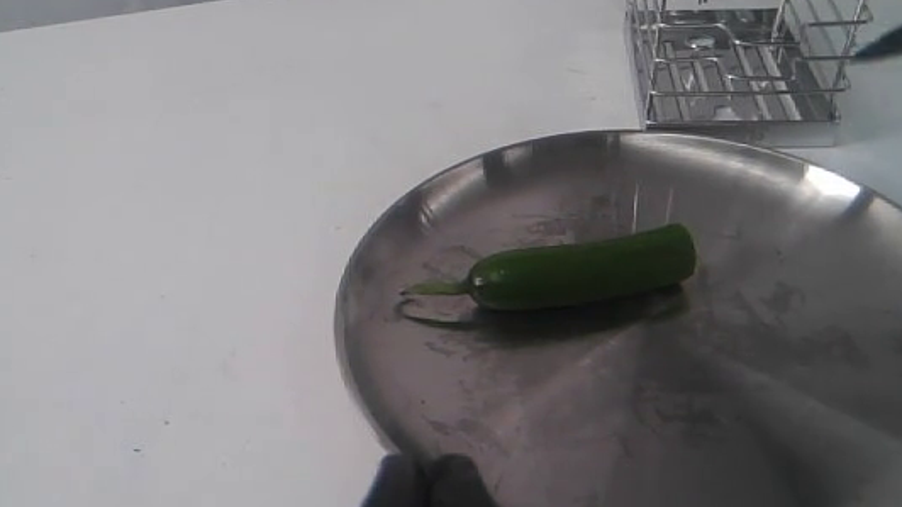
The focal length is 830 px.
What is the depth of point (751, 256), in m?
0.379
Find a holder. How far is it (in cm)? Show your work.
Position in the image: (750, 24)
Endpoints: (628, 24), (865, 24)
Span in the image = 865 - 628 = 237 px
True span: about 15.4 cm
Depth = focal length * true span / span in the image = 830 * 15.4 / 237 = 53.9 cm
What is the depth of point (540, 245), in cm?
39.4
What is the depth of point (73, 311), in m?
0.380
